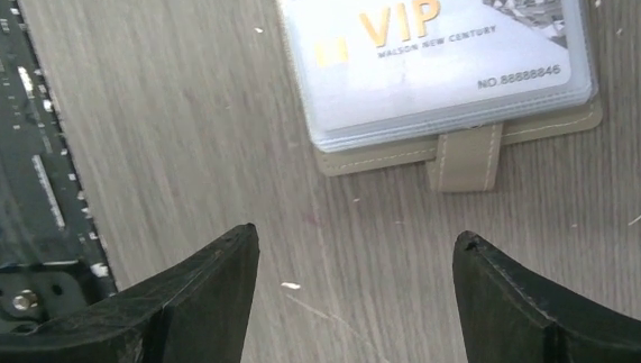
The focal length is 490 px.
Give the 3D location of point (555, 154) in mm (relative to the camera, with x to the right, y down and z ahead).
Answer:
(85, -10, 168)

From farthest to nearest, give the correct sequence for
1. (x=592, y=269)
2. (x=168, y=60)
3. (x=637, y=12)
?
(x=168, y=60) → (x=592, y=269) → (x=637, y=12)

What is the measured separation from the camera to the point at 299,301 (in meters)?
0.225

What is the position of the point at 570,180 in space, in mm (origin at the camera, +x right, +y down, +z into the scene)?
(91, 0, 170)

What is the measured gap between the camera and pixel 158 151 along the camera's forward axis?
22.1 cm

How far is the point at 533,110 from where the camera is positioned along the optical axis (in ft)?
0.505

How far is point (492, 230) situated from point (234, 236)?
0.103 meters

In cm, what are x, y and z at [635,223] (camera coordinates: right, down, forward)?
(11.5, 1.5, 16.7)

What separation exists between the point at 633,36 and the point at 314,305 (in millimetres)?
164

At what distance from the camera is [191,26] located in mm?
197

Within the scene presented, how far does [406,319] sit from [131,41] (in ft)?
0.543

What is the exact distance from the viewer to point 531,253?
7.20 inches

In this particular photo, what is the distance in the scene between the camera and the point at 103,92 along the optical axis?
22.0 centimetres

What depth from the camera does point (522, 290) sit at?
9.2 cm

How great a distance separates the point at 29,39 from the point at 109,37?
42 millimetres

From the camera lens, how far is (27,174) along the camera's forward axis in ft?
0.816

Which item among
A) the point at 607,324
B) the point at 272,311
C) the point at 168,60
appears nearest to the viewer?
the point at 607,324

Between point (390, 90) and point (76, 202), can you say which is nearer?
point (390, 90)

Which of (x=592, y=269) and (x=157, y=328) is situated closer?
(x=157, y=328)

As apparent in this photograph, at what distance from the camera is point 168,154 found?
0.220m

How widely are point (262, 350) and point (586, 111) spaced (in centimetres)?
18.0

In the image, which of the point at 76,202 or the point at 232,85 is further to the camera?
the point at 76,202

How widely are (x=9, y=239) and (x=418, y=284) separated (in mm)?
211
